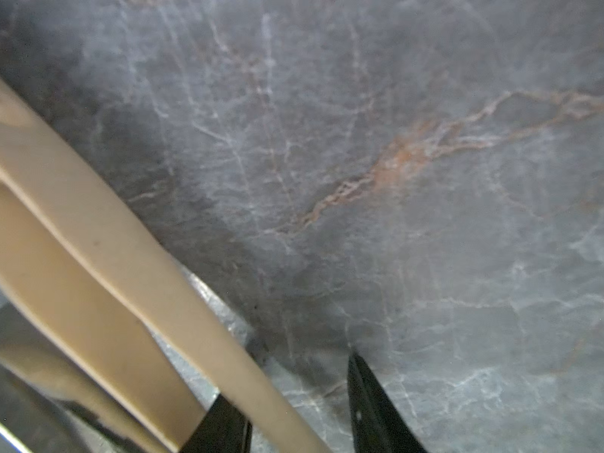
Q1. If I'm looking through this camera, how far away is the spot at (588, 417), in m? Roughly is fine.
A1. The depth is 0.11 metres.

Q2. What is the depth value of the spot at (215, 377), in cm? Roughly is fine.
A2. It's roughly 7 centimetres from the lens.

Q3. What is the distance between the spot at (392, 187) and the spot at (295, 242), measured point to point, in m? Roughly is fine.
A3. Roughly 0.03 metres.

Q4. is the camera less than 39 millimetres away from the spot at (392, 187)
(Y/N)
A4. N

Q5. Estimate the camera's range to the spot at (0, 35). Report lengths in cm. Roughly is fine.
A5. It's about 6 centimetres away.

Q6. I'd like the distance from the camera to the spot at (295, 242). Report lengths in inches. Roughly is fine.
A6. 3 inches from the camera.

